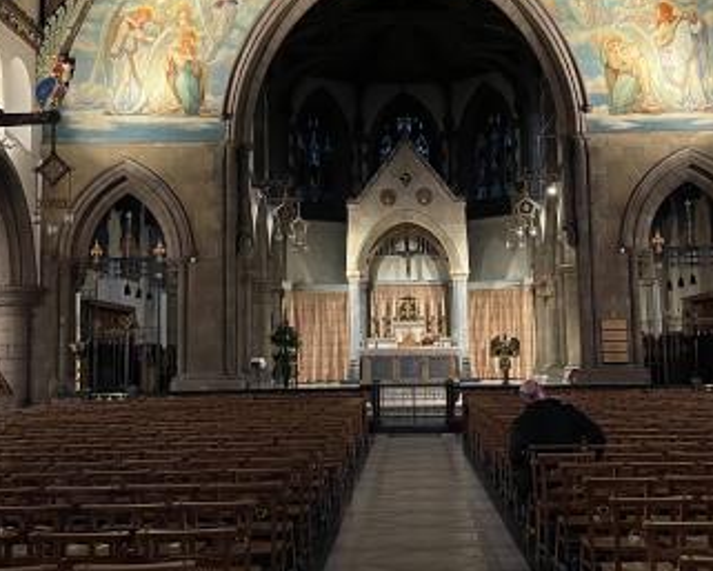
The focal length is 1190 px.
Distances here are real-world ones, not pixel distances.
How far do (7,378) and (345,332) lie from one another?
1751 cm

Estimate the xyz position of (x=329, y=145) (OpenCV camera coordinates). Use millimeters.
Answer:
(-1031, -5467, 46286)

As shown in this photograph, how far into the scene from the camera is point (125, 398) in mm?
25341

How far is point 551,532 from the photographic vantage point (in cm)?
930

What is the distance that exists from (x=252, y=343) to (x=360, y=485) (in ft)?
48.9

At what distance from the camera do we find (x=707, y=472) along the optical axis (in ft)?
26.1

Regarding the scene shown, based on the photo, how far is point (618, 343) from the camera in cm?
2619

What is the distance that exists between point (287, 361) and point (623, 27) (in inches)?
451

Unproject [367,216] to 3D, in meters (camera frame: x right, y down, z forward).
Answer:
(0.38, -2.29, 39.30)

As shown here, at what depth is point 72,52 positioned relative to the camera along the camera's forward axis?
26.1 meters

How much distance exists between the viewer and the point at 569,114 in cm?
2690

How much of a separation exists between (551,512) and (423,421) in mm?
17634

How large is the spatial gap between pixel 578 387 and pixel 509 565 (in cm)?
1529

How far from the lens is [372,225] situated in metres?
39.2

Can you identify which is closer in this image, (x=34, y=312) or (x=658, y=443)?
(x=658, y=443)

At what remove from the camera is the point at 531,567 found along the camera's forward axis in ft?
30.7

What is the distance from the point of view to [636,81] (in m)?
26.4

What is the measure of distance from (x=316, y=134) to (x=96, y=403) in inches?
989

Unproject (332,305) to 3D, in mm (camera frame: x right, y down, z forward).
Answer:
(-826, 667, 41514)

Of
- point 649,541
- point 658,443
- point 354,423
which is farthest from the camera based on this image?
point 354,423

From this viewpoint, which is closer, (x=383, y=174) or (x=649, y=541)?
(x=649, y=541)

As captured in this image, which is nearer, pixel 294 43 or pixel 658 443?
pixel 658 443

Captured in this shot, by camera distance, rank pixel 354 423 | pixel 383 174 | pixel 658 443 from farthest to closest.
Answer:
1. pixel 383 174
2. pixel 354 423
3. pixel 658 443
